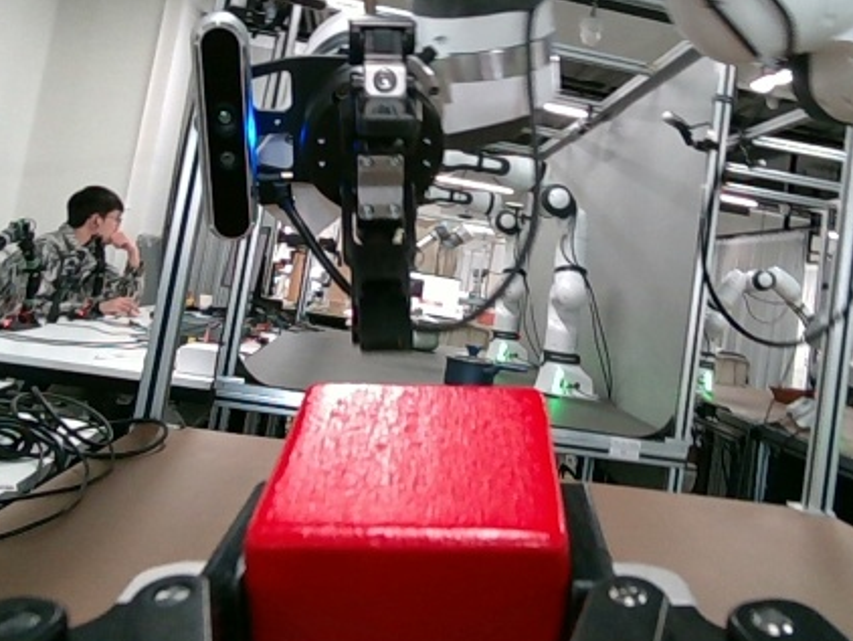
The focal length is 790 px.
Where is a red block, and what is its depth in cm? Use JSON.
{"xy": [407, 551], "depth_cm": 11.5}
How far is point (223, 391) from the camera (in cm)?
184.6
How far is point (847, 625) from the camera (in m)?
0.836
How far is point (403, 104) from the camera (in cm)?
34.4
